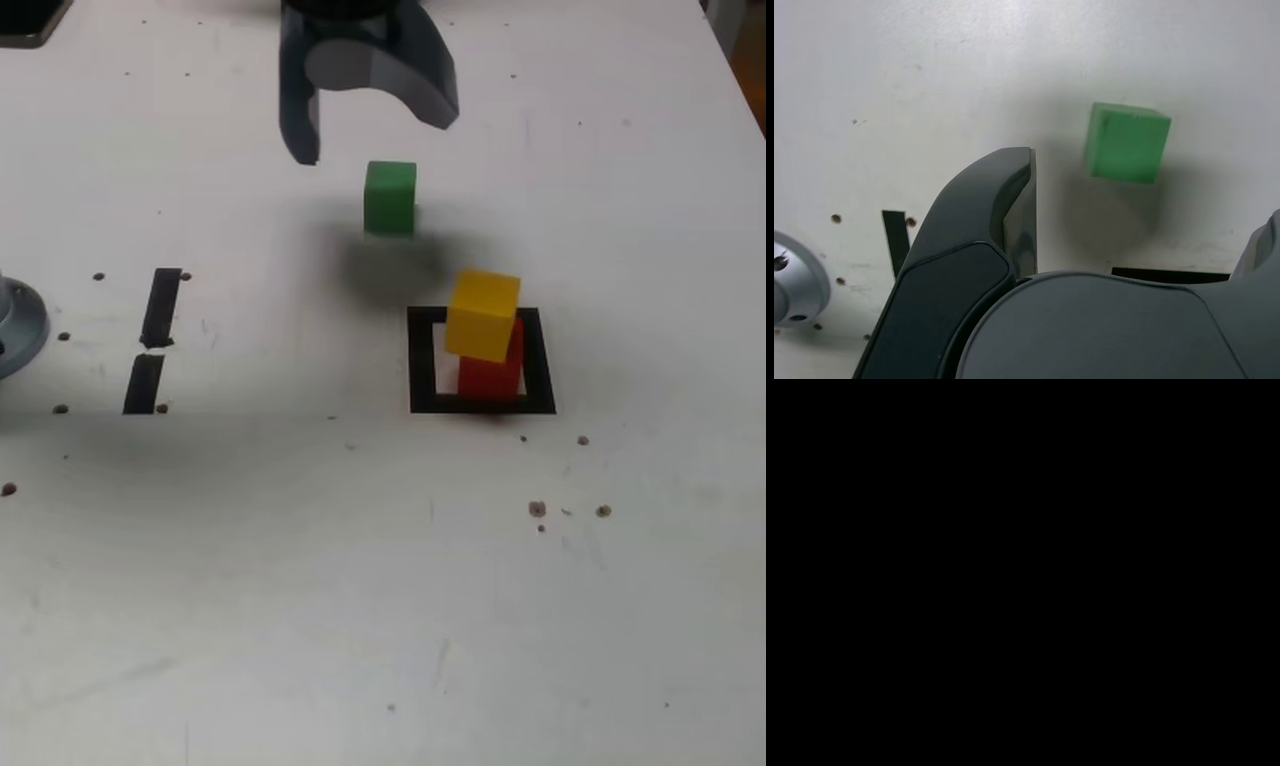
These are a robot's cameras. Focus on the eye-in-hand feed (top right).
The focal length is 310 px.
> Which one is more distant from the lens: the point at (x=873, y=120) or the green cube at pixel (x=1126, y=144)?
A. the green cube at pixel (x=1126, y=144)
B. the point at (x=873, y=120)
B
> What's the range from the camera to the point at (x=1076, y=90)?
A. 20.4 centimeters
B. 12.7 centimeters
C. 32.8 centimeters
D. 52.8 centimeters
A
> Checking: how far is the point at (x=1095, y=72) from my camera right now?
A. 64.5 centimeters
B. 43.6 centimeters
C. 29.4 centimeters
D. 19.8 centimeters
D
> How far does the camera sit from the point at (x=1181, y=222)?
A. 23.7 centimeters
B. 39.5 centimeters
A
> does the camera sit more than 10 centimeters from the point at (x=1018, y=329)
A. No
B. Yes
A
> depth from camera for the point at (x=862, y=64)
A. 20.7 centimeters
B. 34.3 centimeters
A
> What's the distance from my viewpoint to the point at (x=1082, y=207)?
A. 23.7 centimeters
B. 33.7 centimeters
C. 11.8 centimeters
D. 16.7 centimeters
A
